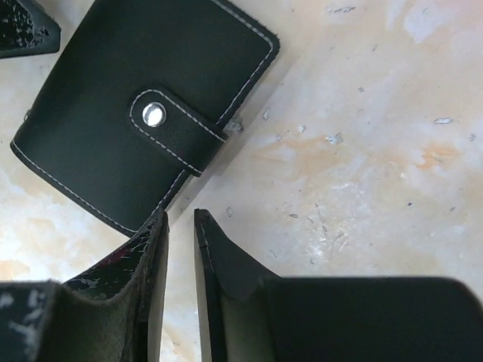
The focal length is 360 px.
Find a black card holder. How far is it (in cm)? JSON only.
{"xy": [166, 60], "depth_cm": 14.3}
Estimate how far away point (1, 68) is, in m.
0.18
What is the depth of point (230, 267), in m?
0.09
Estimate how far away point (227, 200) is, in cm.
16.4
